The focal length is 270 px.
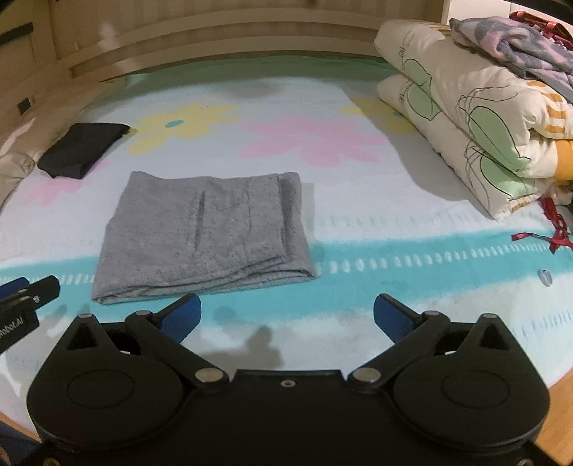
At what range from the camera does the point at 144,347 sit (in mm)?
68

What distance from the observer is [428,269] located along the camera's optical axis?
298mm

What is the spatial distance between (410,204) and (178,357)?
1.262 ft

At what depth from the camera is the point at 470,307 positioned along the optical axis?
0.258 meters

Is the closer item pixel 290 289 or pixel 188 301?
pixel 188 301

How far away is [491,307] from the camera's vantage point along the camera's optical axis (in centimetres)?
25.7

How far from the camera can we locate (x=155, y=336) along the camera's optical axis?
0.238 feet

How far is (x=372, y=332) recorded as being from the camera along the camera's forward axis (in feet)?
0.766

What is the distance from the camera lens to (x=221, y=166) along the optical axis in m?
0.424

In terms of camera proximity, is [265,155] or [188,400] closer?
[188,400]

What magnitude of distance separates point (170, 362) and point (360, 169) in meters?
0.422

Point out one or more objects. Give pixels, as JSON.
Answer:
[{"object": "red ribbon", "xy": [560, 240]}]

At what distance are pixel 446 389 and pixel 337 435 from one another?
2.8 centimetres

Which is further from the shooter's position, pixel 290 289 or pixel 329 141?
pixel 329 141

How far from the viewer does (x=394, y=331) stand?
10.6 cm

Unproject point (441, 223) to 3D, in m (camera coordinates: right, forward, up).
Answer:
(0.217, 0.345, 0.025)

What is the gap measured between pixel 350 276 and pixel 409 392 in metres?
0.234

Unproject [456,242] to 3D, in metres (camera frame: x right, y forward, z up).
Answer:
(0.231, 0.324, -0.003)
